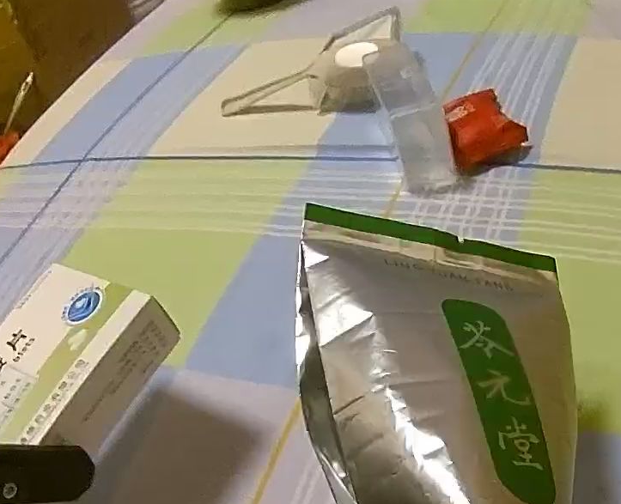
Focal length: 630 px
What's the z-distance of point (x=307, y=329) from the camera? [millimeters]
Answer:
approximately 142 mm
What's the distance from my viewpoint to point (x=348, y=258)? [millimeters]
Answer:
approximately 147 mm
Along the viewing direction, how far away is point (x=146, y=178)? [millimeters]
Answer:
approximately 466 mm
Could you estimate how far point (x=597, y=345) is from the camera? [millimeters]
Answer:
approximately 257 mm
